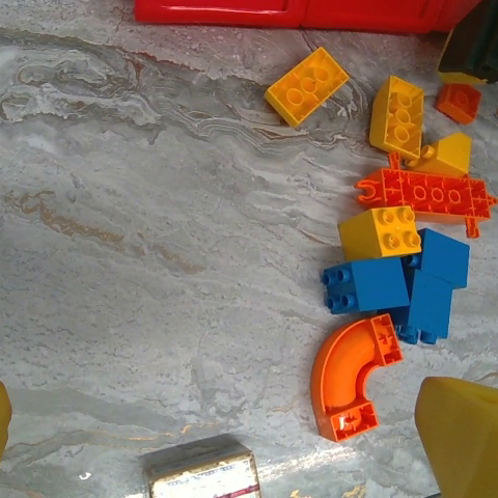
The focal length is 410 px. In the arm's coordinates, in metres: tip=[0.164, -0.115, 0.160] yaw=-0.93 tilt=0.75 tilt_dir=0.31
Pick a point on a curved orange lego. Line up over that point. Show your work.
Curved orange lego: pixel (364, 344)
Spot straight below the gripper: (136, 373)
Error right in the picture ≈ 0.146 m
Error up in the picture ≈ 0.016 m
Picture right, in the arm's axes = (cos(yaw), sin(yaw)) = (cos(-0.93), sin(-0.93)) = (0.598, -0.802)
Picture up, in the arm's axes = (-sin(yaw), cos(yaw)) = (0.802, 0.598)
Move = error right × picture right + error up × picture up = 0.146 × (0.598, -0.802) + 0.016 × (0.802, 0.598) = (0.100, -0.108) m
Target = tip + move = (0.164, -0.115) + (0.100, -0.108) = (0.264, -0.223) m
Length of the move = √(0.100² + (-0.108)²) = 0.147 m
Lined up before the move (within 0.02 m)? 0.147 ≥ 0.02, so no
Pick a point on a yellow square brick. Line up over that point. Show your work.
Yellow square brick: pixel (445, 156)
Spot straight below the gripper: (136, 373)
Error right in the picture ≈ 0.215 m
Error up in the picture ≈ 0.149 m
Picture right, in the arm's axes = (cos(yaw), sin(yaw)) = (cos(-0.93), sin(-0.93)) = (0.598, -0.802)
Picture up, in the arm's axes = (-sin(yaw), cos(yaw)) = (0.802, 0.598)
Move = error right × picture right + error up × picture up = 0.215 × (0.598, -0.802) + 0.149 × (0.802, 0.598) = (0.248, -0.083) m
Target = tip + move = (0.164, -0.115) + (0.248, -0.083) = (0.412, -0.198) m
Length of the move = √(0.248² + (-0.083)²) = 0.262 m
Lined up before the move (within 0.02 m)? 0.262 ≥ 0.02, so no
